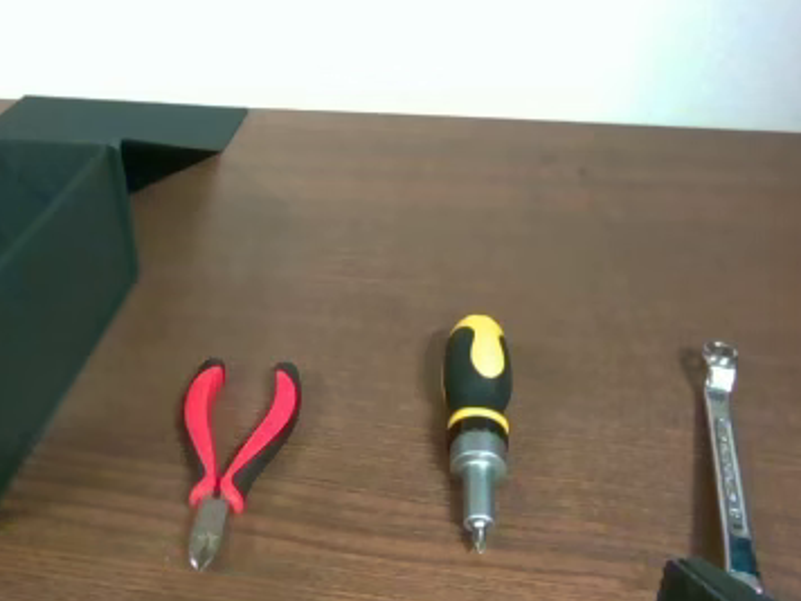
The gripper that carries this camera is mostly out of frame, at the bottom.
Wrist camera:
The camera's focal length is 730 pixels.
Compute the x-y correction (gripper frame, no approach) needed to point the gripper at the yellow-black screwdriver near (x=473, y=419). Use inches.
Shift 2.8 inches right and 3.5 inches down.
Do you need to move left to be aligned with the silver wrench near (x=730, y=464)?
No
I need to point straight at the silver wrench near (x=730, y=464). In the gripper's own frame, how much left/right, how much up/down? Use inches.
It's 7.1 inches right and 4.2 inches down.
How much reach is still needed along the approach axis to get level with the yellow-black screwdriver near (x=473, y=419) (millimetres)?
About 185 millimetres, forward only.
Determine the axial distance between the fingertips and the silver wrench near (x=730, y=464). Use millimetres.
Close to 182 millimetres.
